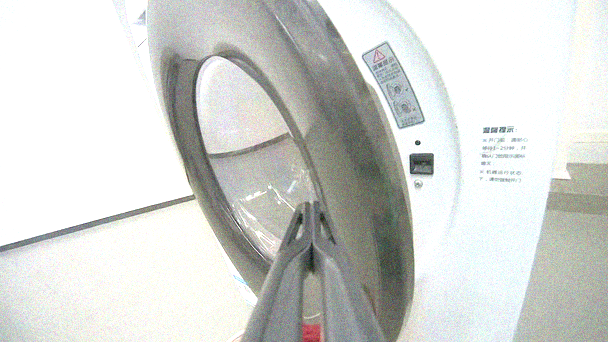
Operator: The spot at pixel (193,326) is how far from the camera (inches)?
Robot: 27.0
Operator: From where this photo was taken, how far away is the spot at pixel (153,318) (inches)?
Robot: 27.7
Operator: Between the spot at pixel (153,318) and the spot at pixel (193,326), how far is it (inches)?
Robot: 5.3
